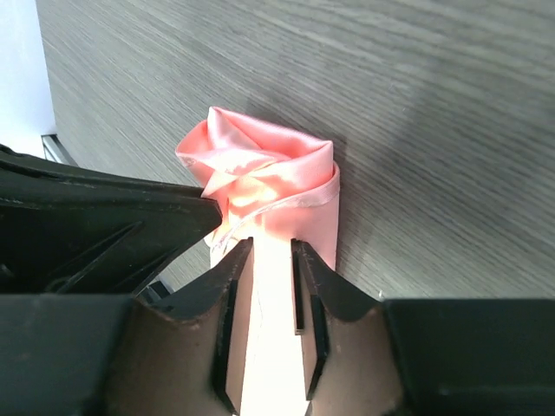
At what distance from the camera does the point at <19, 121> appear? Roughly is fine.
Its depth is about 0.49 m.
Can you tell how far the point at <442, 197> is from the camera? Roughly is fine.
Maybe 0.12 m.
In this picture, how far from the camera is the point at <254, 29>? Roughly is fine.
Its depth is about 0.16 m.
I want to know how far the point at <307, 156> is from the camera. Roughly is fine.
The point at <307, 156> sits about 0.14 m away.
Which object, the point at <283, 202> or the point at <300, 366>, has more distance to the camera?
The point at <300, 366> is deeper.
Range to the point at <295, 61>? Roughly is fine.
Around 0.15 m.
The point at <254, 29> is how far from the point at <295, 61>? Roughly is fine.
About 0.03 m.
